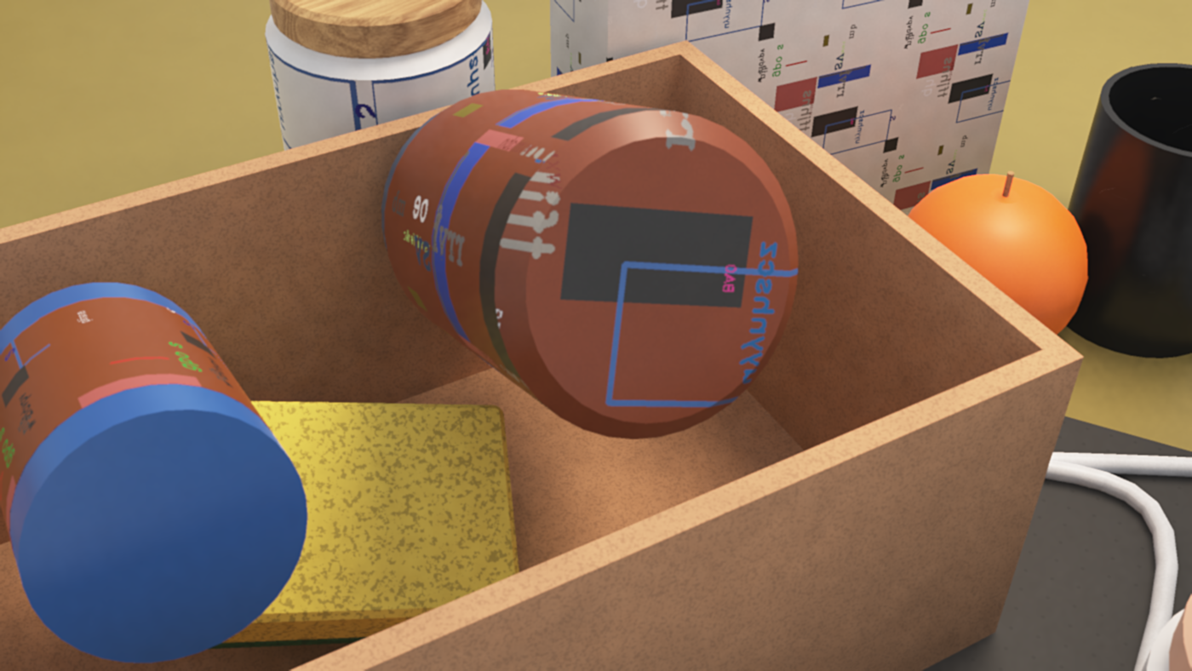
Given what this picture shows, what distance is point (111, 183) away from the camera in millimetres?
638

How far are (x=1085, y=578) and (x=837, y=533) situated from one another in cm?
15.2

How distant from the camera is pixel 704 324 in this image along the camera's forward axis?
1.154 ft

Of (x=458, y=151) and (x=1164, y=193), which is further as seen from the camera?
(x=1164, y=193)

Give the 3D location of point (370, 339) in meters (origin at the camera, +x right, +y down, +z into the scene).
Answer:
(-0.082, 0.001, 0.497)

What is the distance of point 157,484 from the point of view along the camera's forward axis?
0.985ft

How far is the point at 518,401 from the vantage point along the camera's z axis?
52.3 cm

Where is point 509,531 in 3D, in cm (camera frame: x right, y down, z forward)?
(-2.7, 6.0, 41.9)

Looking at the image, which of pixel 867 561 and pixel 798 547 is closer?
pixel 798 547

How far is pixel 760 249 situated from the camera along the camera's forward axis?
354 millimetres

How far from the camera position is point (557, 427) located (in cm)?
51.2

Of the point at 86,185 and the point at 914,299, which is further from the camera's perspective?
the point at 86,185

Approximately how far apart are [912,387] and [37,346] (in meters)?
0.26

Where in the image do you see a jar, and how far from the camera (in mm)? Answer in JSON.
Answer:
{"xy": [596, 254], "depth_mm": 336}

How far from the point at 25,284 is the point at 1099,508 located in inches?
14.51

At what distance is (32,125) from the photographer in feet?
2.22

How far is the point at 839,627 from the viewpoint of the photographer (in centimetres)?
38.8

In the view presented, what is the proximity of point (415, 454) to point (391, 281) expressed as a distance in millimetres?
87
